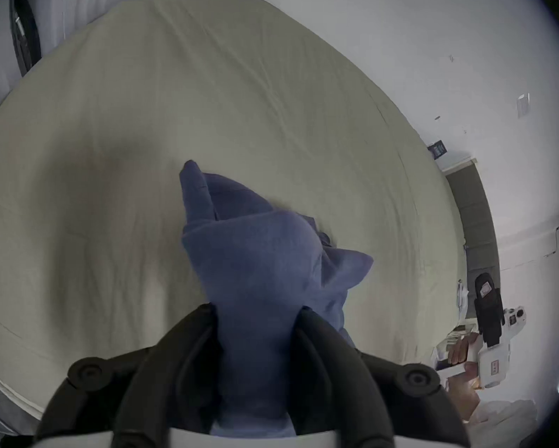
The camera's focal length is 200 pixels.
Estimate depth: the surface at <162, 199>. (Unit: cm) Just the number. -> 14.8
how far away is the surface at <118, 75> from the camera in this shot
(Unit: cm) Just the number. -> 13.4
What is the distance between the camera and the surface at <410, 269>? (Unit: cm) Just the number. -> 39.4
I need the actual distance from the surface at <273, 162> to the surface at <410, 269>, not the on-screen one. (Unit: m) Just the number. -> 0.394
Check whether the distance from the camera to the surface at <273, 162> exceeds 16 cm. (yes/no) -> yes
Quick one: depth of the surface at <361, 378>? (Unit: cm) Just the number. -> 5.0
